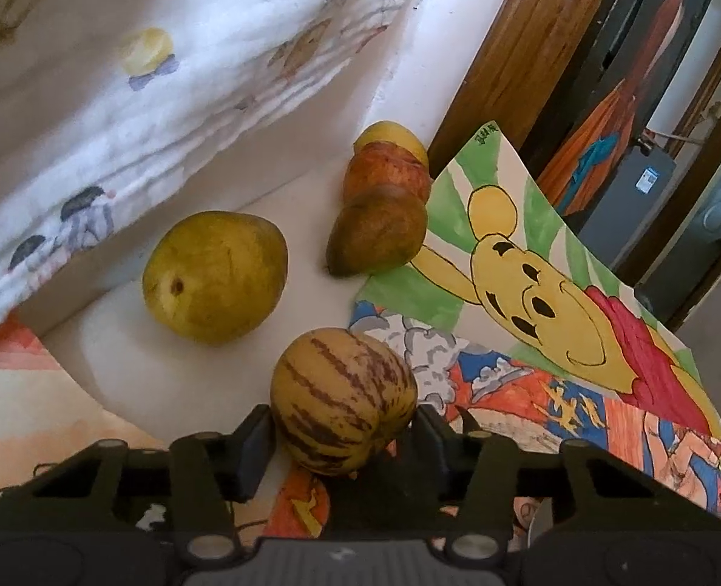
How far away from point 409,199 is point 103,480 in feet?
0.770

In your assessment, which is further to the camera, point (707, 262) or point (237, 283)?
point (707, 262)

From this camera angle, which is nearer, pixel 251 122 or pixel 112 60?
pixel 112 60

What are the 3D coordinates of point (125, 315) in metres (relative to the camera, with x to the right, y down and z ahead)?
(-0.100, 0.009, 0.173)

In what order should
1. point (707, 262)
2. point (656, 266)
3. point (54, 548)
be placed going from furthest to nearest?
point (656, 266)
point (707, 262)
point (54, 548)

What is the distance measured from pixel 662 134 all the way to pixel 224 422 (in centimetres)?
242.1

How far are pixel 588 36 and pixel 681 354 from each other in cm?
42.3

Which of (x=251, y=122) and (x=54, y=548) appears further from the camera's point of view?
(x=251, y=122)

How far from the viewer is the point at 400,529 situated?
0.515ft

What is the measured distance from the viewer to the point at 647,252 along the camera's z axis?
6.480 ft

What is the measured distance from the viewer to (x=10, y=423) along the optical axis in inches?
4.41

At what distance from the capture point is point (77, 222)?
10.9cm

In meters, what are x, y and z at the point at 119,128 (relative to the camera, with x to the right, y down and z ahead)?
(-0.068, -0.047, 0.108)

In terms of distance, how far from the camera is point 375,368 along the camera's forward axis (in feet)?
0.473

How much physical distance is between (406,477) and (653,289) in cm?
230.4

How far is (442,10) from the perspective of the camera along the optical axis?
1.144ft

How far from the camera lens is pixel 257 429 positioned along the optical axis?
124mm

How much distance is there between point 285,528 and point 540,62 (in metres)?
0.396

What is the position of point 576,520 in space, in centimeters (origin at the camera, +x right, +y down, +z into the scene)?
(3.6, 3.7, 6.1)

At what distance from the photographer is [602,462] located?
83mm

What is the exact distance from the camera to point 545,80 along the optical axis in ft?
1.150

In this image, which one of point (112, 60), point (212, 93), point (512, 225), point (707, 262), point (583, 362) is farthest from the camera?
point (707, 262)

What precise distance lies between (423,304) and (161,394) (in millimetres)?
171
